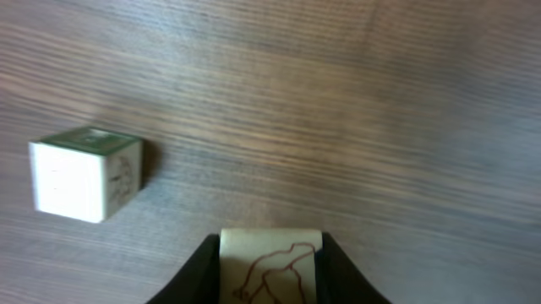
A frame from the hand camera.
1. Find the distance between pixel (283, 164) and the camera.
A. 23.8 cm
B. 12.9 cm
B
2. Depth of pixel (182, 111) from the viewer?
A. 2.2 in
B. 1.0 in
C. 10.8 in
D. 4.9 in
D
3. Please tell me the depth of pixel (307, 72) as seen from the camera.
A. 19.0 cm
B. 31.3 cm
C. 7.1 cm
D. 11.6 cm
D
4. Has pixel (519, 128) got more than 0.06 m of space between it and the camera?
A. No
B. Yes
B
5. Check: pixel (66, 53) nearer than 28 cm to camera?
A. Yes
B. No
A
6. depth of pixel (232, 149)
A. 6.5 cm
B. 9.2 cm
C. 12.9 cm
C
